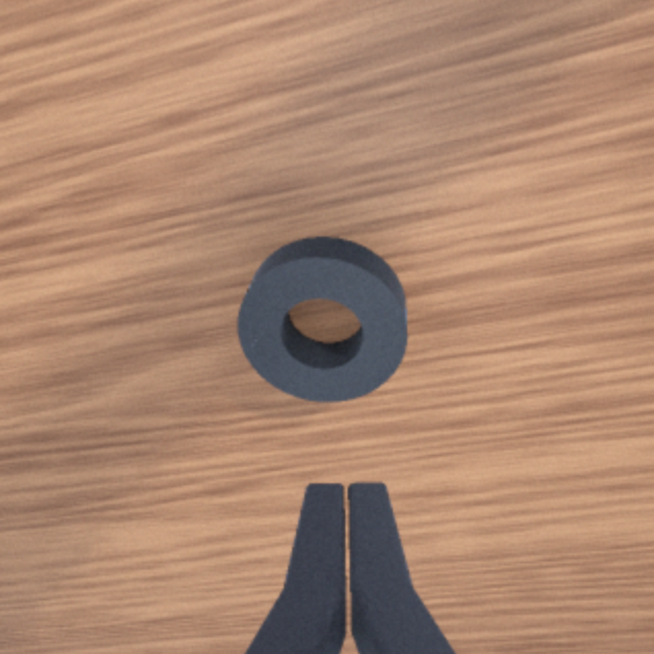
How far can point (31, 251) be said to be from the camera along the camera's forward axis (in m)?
0.241

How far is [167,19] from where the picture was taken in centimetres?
18.8

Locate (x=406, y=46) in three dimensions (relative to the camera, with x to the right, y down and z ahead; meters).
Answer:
(0.026, -0.092, 0.185)

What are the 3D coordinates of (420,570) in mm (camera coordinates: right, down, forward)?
(50, 128, 322)

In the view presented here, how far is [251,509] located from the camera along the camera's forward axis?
1.016ft

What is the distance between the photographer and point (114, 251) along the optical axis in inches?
9.33

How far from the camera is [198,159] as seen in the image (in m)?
0.212

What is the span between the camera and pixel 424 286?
23.1cm

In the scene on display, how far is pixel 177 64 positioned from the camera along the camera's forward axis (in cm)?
19.5

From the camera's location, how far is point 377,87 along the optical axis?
0.192 m

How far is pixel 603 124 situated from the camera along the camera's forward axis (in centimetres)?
19.1
